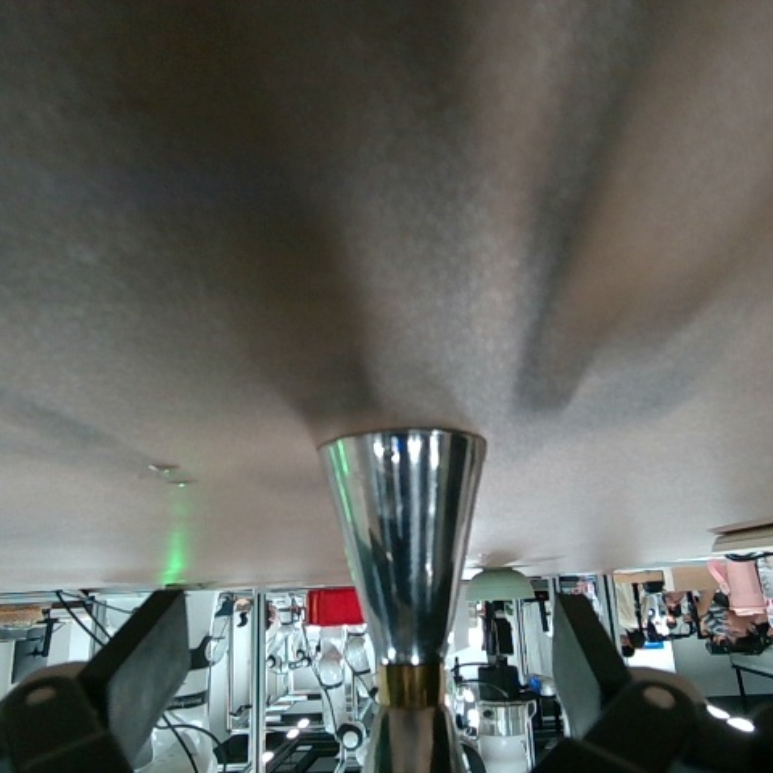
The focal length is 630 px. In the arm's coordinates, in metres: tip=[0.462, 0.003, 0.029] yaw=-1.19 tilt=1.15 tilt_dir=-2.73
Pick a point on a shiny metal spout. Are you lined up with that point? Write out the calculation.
Shiny metal spout: at (405, 538)
Where the gripper would land if lowered vertically: (362, 472)
Gap right in the picture ≈ 0.012 m
Gap up in the picture ≈ 0.035 m (measured parallel to the ground, though from here the point appears below the landing spot)
Picture right, in the arm's axes = (cos(yaw), sin(yaw)) = (cos(-1.19), sin(-1.19)) = (0.372, -0.928)
Picture up, in the arm's axes = (-sin(yaw), cos(yaw)) = (0.928, 0.372)
Move = gap right · picture right + gap up · picture up = 0.012 · (0.372, -0.928) + 0.035 · (0.928, 0.372) = (0.037, 0.002) m
New position = tip + move = (0.462, 0.003) + (0.037, 0.002) = (0.499, 0.005) m
Distance to move = √(0.037² + 0.002²) = 0.037 m
Lined up (within 0.02 m)? 0.037 ≥ 0.02, so no
